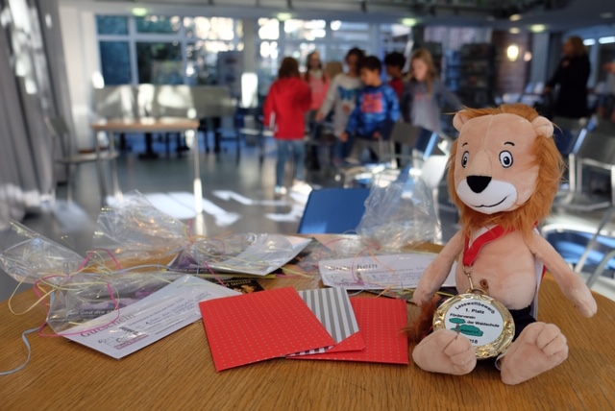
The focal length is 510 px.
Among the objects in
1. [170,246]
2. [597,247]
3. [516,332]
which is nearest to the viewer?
[516,332]

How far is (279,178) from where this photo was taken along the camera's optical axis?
528 centimetres

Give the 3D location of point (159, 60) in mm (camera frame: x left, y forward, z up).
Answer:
(3078, 10539, 3018)

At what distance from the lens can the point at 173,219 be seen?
4.25 feet

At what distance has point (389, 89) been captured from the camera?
449 centimetres

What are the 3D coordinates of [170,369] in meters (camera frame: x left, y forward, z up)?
(0.21, 0.78, -0.25)

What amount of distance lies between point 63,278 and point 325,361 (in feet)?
1.81

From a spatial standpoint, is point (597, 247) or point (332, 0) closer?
point (597, 247)

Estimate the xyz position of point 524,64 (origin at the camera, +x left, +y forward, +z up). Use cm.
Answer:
(-594, 1393, 386)

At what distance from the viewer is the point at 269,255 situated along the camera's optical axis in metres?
1.25

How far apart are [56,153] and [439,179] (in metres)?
4.60

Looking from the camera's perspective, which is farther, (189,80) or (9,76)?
(189,80)

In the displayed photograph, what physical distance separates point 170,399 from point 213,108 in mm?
8660

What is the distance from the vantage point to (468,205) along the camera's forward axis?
0.80 meters

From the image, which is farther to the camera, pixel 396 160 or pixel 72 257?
pixel 396 160

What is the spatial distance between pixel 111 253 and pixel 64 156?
17.4 ft

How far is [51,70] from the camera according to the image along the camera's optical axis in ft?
18.9

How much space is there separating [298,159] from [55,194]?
312 cm

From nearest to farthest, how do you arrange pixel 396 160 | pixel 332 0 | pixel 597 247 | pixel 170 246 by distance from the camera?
pixel 170 246 < pixel 597 247 < pixel 396 160 < pixel 332 0

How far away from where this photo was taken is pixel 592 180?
529cm

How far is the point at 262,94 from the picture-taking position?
11.5 metres

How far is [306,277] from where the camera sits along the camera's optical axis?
1153 mm

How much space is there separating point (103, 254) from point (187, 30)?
407 inches
